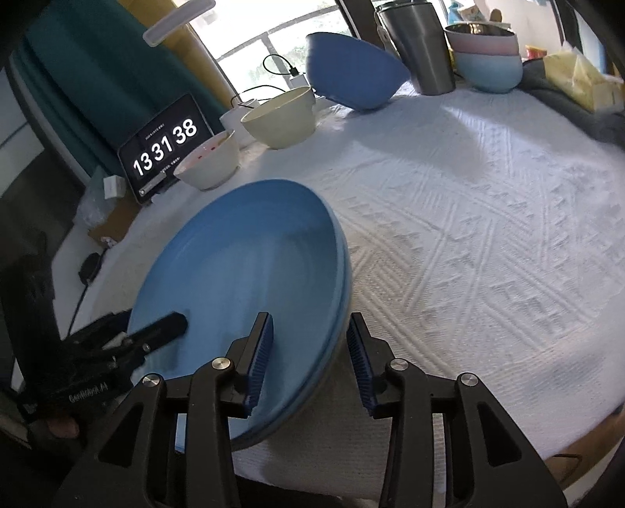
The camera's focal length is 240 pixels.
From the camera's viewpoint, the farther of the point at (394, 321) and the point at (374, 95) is the point at (374, 95).
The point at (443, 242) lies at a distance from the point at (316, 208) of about 3.3 inches.
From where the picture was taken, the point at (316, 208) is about 5.7 inches away.
